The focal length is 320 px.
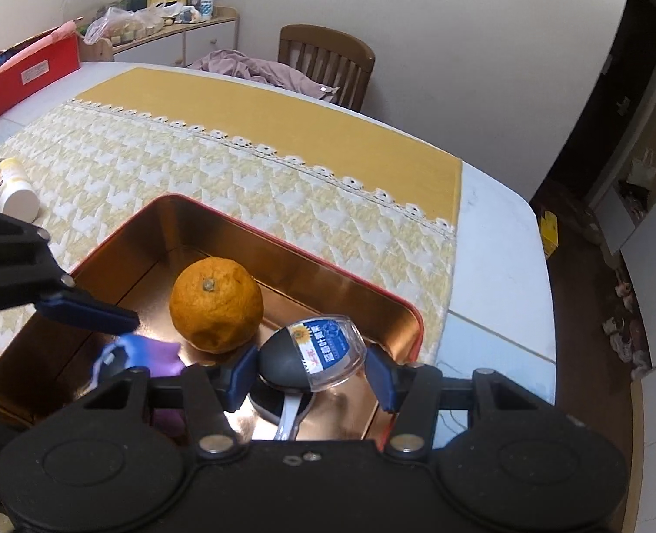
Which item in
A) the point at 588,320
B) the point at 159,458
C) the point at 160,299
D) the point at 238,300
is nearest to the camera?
the point at 159,458

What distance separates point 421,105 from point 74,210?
3.552 ft

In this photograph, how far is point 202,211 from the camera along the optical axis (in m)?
0.191

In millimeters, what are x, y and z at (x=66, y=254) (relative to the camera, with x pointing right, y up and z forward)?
(-228, 12, 216)

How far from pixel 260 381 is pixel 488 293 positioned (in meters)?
0.222

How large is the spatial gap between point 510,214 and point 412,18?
845mm

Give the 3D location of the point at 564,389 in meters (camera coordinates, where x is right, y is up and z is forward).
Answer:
(1.044, -0.524, 1.060)

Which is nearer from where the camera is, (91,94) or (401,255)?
(401,255)

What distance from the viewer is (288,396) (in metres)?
0.154

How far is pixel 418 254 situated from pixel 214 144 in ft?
0.849

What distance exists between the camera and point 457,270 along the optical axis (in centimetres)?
28.8

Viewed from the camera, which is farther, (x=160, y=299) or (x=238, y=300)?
(x=160, y=299)

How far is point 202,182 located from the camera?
0.984 ft

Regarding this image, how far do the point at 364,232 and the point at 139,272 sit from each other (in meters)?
0.192

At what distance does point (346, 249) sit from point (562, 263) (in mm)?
1930

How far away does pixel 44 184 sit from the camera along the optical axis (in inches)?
10.34

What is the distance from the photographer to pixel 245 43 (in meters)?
1.040

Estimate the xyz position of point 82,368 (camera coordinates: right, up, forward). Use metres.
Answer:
(-0.159, -0.066, 0.158)

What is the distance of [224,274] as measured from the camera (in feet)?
0.537

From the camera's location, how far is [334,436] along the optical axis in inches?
6.80

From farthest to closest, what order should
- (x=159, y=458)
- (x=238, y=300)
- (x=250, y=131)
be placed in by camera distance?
(x=250, y=131), (x=238, y=300), (x=159, y=458)

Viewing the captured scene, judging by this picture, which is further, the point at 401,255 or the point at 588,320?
the point at 588,320

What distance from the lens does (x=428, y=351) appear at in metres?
0.226
